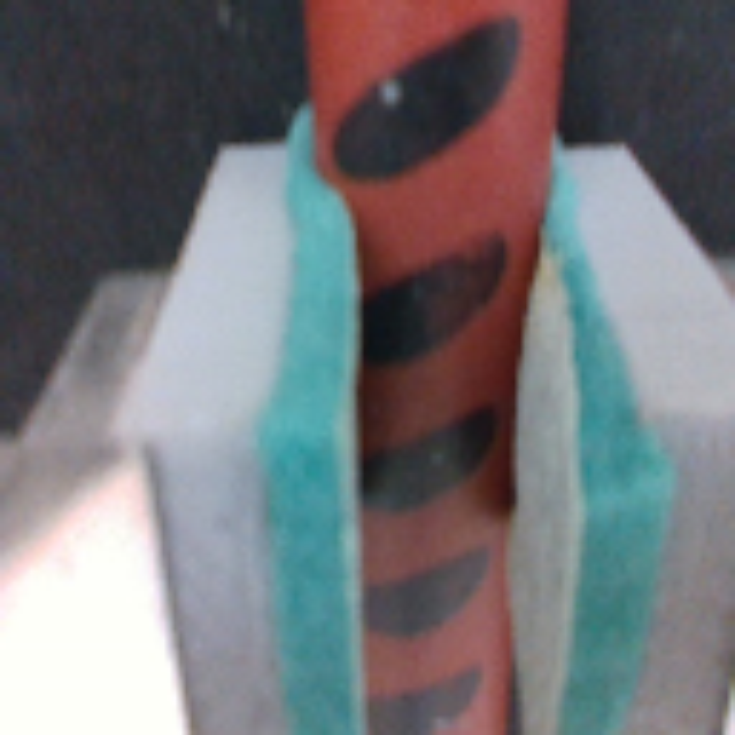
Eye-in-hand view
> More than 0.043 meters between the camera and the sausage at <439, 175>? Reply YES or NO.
YES
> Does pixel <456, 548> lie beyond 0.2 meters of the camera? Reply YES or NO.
NO
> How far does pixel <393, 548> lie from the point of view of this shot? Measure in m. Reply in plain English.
Somewhere near 0.082 meters.
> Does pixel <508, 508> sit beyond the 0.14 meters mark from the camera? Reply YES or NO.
NO
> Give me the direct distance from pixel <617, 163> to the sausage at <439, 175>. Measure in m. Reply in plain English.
About 0.023 meters, straight-line.
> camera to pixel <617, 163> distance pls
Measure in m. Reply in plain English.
Looks like 0.077 meters.
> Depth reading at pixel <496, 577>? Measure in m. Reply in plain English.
The depth is 0.088 meters.
